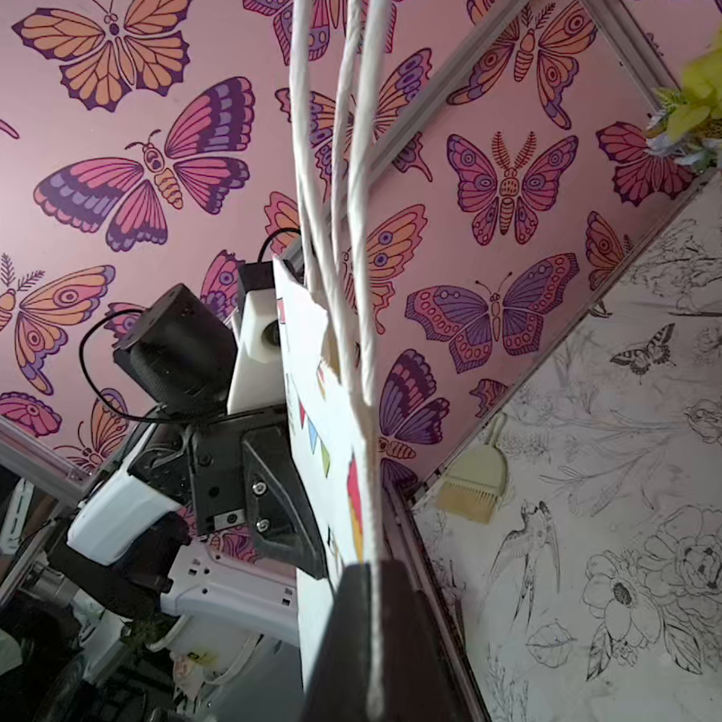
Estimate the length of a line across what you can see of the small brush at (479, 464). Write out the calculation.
Physical size ~ 15.0 cm
Opposite edges: (462, 517), (496, 415)
Size in pixels = sqrt((496 - 462)**2 + (517 - 415)**2) = 108 px
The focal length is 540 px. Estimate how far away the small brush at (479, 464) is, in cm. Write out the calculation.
Distance = focal length * physical size / size in pixels = 540 * 15.0 / 108 = 75.0 cm
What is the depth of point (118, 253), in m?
0.757
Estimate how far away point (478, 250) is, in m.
0.855
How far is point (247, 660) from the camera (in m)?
0.928
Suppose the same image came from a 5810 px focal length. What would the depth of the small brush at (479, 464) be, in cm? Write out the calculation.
Distance = focal length * physical size / size in pixels = 5810 * 15.0 / 108 = 806.9 cm
